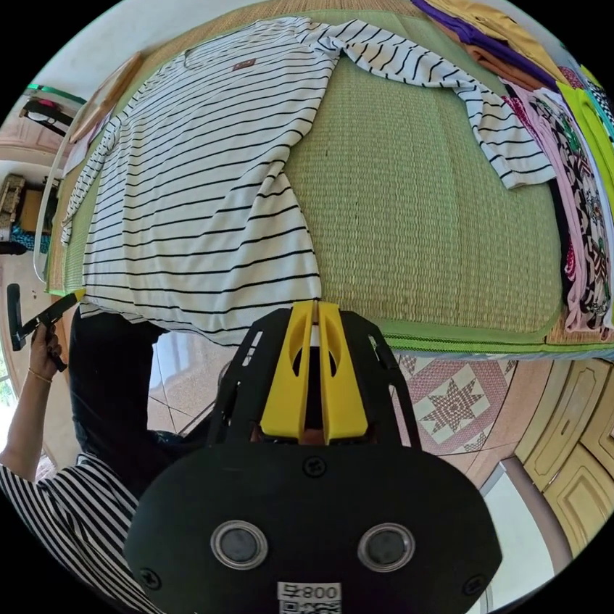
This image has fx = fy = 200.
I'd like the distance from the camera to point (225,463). About 4.3 centimetres.
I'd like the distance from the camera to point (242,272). About 20.0 centimetres.
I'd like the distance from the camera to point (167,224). About 22.1 centimetres.
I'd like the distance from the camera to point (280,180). About 18.7 centimetres.
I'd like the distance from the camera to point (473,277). About 15.8 centimetres.
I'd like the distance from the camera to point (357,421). About 6.0 centimetres.
